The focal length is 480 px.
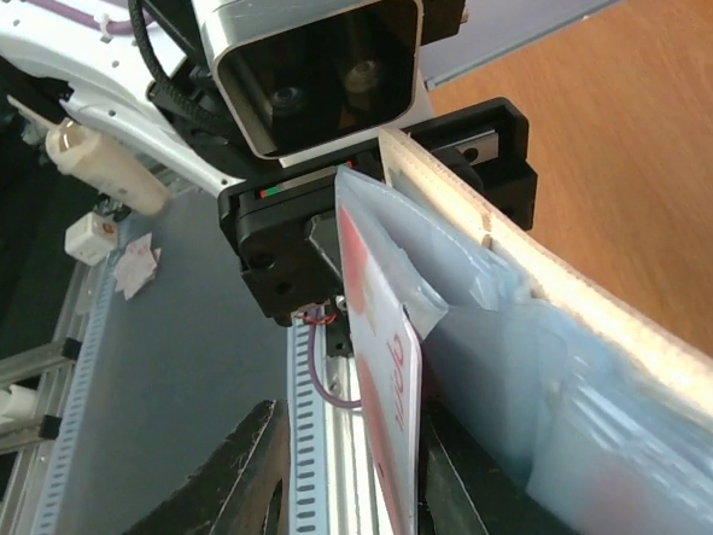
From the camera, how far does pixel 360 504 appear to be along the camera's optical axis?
40.6 cm

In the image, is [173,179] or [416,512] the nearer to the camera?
[416,512]

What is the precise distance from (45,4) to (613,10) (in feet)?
1.82

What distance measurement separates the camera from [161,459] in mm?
533

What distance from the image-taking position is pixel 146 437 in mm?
559

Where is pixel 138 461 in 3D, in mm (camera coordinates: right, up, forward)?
(-254, -226, 548)

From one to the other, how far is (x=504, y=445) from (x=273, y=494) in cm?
4.1

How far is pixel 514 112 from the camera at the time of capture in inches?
5.81

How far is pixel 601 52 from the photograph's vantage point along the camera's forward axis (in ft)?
1.67

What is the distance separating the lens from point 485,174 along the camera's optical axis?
160 millimetres

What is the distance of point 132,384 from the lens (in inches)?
24.18

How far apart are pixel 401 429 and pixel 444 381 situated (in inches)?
0.48

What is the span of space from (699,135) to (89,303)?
2.693 feet

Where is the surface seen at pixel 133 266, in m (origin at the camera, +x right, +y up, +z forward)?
(-0.344, 0.002, 0.722)

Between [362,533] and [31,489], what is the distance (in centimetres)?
48.8

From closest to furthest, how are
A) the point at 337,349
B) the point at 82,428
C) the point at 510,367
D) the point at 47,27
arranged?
the point at 510,367 → the point at 47,27 → the point at 337,349 → the point at 82,428

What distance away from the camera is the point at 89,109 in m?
0.38

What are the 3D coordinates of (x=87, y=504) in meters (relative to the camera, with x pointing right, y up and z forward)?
(-0.318, -0.280, 0.555)

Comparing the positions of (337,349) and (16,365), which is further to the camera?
(16,365)

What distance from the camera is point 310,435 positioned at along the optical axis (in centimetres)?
45.8

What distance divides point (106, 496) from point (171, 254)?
12.90 inches

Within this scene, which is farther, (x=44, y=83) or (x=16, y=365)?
(x=16, y=365)

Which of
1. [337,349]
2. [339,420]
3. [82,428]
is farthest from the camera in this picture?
[82,428]
